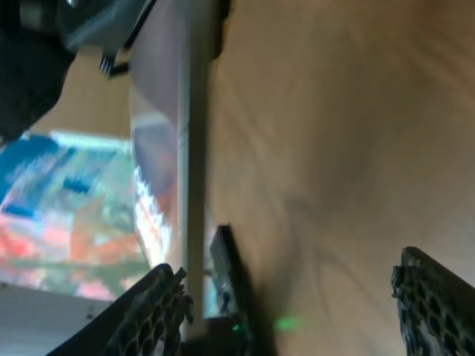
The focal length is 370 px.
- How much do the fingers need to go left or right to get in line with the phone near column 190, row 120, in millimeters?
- That's 23 mm left.
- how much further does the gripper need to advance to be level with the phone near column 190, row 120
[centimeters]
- Around 2.2 cm forward.
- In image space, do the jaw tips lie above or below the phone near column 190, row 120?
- The jaw tips appear below the phone near column 190, row 120 in the picture.
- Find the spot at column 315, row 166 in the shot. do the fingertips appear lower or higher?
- In the shot, the fingertips appear lower than the spot at column 315, row 166.
